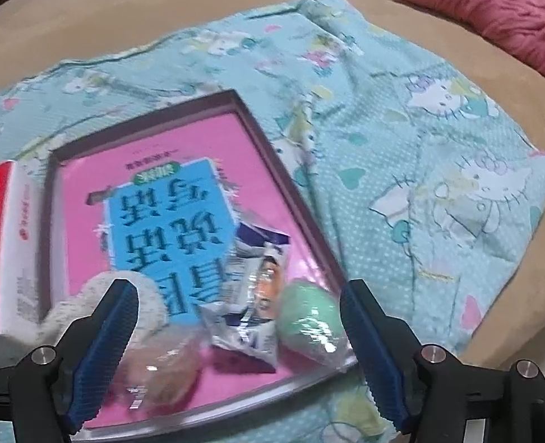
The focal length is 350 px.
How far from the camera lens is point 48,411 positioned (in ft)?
0.180

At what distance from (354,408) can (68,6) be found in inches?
45.91

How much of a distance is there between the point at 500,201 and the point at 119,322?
31.1 centimetres

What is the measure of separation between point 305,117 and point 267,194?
9.1 cm

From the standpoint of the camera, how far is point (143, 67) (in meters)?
0.478

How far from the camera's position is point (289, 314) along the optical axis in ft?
0.684

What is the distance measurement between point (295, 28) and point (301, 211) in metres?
0.380

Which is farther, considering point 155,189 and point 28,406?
point 155,189

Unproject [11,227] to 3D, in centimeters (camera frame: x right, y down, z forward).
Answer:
(-21.2, 1.0, 22.4)

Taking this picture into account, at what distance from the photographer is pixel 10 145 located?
40.5 cm

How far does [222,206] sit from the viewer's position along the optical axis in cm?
30.8

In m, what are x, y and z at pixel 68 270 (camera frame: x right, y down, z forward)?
(-0.184, 0.048, 0.274)

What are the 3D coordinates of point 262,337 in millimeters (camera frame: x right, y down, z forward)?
(-5, 74, 214)

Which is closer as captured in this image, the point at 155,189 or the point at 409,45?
the point at 155,189

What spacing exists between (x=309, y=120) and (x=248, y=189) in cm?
9.3

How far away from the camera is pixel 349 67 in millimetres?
404

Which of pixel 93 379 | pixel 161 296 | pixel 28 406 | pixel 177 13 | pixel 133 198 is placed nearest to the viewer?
pixel 28 406

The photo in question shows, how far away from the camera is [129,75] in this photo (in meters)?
0.464

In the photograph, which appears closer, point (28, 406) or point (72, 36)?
point (28, 406)

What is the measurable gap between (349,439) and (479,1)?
66.4cm

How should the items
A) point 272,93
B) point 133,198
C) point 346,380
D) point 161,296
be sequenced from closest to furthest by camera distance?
point 346,380, point 161,296, point 133,198, point 272,93

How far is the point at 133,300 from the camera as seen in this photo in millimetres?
109

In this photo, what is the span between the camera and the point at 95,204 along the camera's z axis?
0.313m
